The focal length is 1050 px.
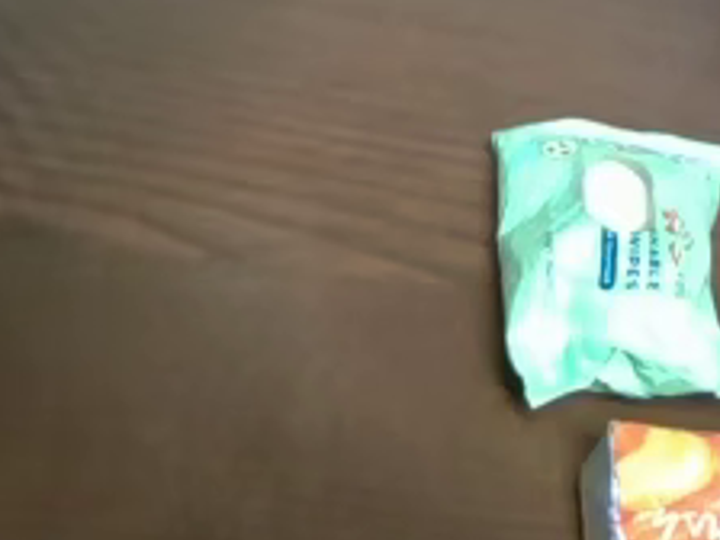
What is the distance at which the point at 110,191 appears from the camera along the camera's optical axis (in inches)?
13.12

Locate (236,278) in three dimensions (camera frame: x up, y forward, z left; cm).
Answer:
(-0.2, 31.4, 3.4)

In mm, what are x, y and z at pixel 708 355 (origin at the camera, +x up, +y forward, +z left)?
(-24, 284, -99)

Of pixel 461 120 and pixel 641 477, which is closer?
pixel 641 477

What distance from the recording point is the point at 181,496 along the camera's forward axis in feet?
0.86

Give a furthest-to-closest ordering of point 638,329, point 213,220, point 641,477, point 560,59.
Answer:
point 560,59
point 213,220
point 638,329
point 641,477

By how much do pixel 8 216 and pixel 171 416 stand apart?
86mm

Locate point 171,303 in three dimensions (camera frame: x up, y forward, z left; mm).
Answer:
(-9, 305, 50)

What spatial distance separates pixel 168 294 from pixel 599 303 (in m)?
0.12

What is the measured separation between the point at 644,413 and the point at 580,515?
0.04 metres

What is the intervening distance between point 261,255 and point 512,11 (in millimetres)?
180

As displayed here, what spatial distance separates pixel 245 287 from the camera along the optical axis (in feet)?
1.02

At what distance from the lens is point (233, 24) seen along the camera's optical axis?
402mm

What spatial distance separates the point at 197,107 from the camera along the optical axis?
366 mm

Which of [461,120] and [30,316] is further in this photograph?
[461,120]

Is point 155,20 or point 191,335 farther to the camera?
point 155,20

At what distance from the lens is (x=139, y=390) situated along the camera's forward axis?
11.19 inches

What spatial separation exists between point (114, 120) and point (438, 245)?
113mm

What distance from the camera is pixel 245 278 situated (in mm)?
314

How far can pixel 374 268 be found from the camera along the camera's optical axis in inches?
12.71

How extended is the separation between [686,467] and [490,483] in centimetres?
5.2

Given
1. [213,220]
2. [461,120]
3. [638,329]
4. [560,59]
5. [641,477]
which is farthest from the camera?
[560,59]

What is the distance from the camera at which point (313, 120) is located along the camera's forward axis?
1.206ft
